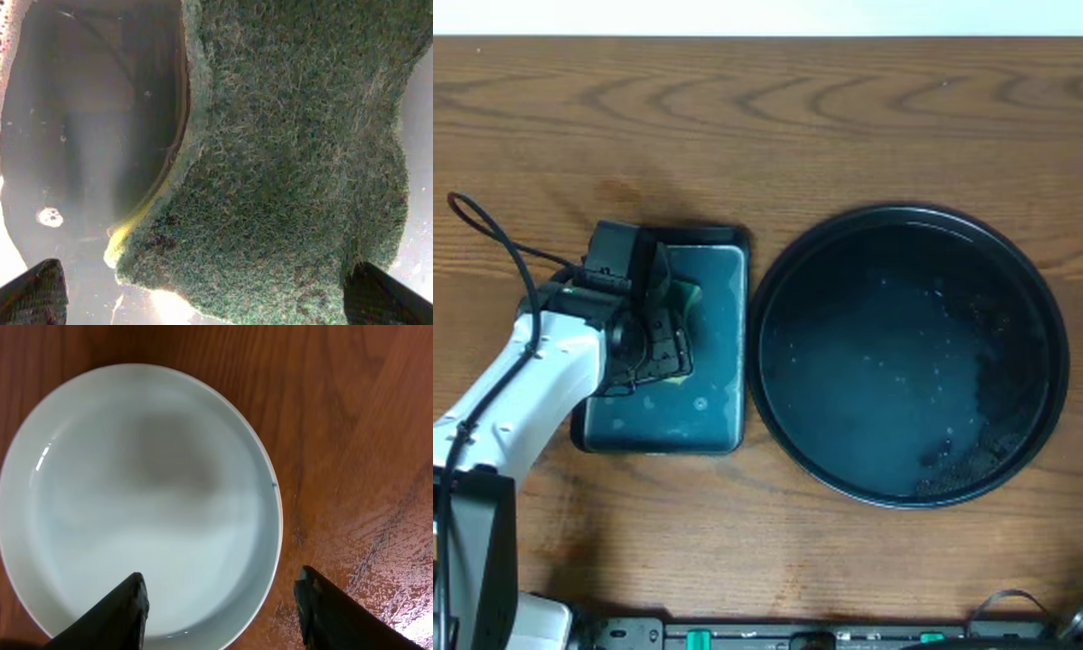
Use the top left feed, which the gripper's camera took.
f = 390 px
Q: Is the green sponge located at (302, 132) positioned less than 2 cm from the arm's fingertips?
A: no
